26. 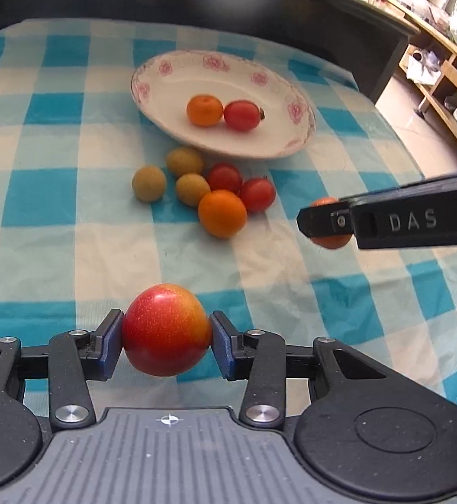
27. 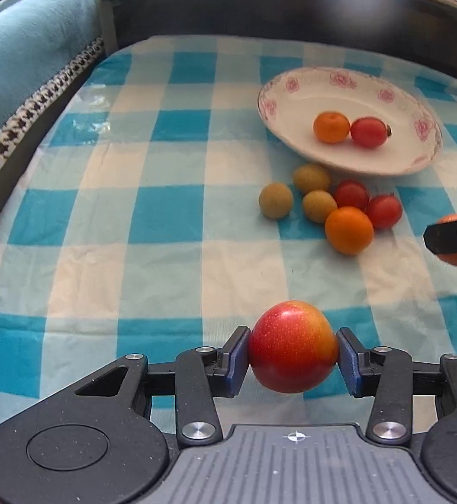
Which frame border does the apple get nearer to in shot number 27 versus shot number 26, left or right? Right
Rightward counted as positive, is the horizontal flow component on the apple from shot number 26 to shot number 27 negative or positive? Positive
